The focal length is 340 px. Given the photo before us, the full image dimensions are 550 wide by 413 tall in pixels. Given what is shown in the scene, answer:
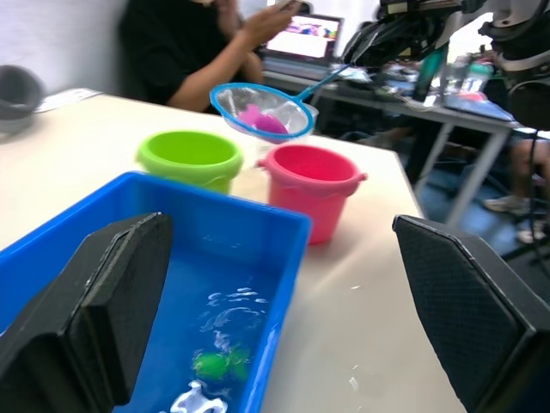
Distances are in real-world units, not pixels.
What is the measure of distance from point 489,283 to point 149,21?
1005 mm

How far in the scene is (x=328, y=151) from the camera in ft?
1.447

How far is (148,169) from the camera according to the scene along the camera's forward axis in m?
0.367

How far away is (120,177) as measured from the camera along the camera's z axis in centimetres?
34.2

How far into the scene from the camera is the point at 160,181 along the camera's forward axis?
1.173 feet

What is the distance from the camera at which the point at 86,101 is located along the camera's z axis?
813 millimetres

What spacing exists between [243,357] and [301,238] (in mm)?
105

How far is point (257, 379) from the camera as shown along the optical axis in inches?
7.23

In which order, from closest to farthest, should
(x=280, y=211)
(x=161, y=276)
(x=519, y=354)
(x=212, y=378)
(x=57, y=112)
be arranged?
(x=519, y=354) < (x=161, y=276) < (x=212, y=378) < (x=280, y=211) < (x=57, y=112)

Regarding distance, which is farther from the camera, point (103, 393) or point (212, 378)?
point (212, 378)

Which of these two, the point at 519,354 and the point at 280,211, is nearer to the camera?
the point at 519,354

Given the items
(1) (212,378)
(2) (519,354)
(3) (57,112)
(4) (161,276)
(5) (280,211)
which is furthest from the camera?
(3) (57,112)

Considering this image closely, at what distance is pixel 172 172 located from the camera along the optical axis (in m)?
0.362

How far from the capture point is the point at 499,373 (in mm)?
61

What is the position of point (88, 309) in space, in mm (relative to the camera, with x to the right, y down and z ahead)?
(-31, 17, 57)

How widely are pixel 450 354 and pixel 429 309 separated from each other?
11 millimetres

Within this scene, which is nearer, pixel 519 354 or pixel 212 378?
pixel 519 354

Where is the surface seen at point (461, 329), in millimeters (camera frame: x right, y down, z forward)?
(39, 25, 69)

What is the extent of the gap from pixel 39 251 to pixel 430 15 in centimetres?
39.7

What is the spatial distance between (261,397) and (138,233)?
14.2 centimetres

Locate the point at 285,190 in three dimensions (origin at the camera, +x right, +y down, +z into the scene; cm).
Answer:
(1.7, -1.7, 38.5)

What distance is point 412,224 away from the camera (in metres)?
0.092

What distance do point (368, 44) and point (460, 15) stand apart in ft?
0.313
